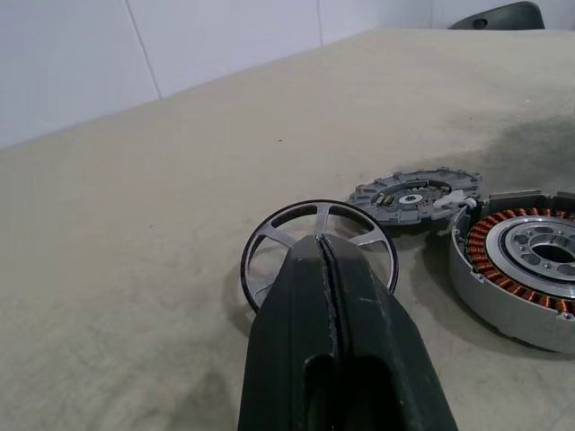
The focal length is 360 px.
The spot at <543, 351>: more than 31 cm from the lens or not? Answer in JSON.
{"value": false}
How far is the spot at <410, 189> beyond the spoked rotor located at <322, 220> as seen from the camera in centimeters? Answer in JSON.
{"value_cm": 5.8}
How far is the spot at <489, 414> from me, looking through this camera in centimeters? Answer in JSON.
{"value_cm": 13.5}
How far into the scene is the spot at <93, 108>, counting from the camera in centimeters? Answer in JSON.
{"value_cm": 61.2}
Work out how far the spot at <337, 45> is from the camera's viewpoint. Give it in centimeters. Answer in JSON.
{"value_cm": 80.4}
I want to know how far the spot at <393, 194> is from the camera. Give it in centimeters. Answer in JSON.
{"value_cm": 25.4}
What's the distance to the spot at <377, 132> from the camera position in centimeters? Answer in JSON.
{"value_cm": 36.6}
